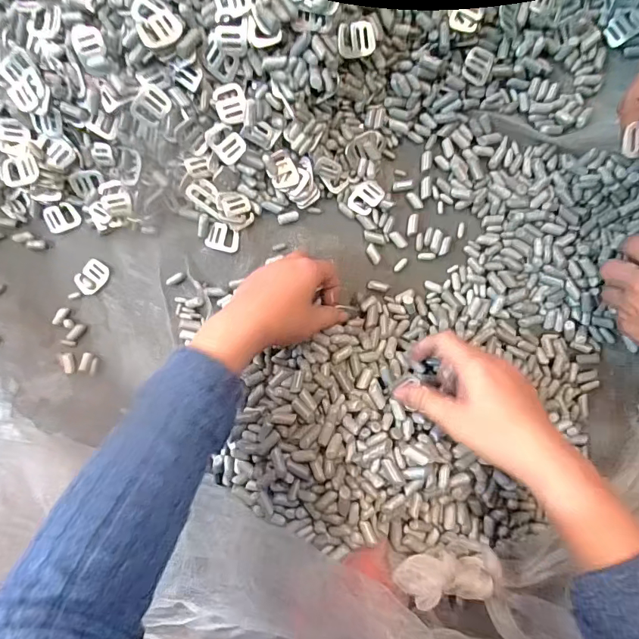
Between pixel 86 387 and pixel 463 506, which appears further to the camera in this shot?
pixel 86 387

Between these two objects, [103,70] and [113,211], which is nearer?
[103,70]

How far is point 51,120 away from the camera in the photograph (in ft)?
1.271

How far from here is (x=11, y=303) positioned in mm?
432

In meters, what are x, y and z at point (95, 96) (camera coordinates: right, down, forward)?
(-0.193, -0.192, 0.369)

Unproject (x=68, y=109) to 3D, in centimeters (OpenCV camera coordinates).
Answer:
(-22.2, -18.6, 37.9)

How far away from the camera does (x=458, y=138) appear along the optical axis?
1.369 feet

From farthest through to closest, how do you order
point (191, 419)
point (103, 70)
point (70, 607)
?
point (103, 70) > point (191, 419) > point (70, 607)

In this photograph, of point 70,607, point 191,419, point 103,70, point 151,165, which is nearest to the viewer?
point 70,607

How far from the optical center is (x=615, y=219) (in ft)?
1.328

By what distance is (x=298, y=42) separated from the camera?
35.1 centimetres

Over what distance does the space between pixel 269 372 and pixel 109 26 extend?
12.40 inches

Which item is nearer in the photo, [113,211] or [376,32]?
[376,32]

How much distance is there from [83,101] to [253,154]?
0.150 meters

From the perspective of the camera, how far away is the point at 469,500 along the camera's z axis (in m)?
0.366

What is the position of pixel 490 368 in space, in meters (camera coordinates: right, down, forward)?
(0.121, 0.034, 0.303)

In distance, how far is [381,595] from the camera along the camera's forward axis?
31.9 centimetres

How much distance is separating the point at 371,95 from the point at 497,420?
12.05 inches

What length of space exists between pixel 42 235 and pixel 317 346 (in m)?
0.303

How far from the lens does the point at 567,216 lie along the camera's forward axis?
404 mm

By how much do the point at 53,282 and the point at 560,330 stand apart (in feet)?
1.620

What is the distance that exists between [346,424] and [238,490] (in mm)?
113

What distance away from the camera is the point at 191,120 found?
38.2 centimetres
